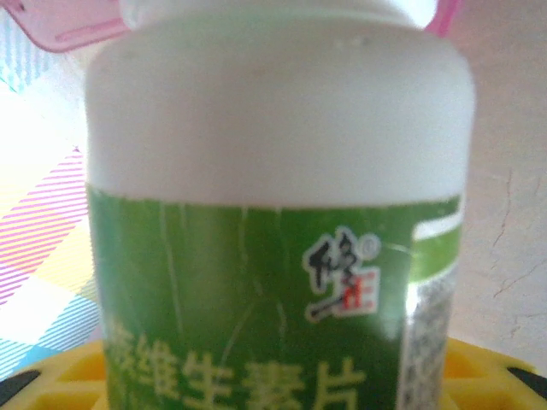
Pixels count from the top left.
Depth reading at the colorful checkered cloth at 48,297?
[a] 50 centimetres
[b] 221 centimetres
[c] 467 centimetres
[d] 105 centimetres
a
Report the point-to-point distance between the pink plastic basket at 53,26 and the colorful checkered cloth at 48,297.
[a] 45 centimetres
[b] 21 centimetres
a
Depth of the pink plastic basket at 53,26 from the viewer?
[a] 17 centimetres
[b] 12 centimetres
a
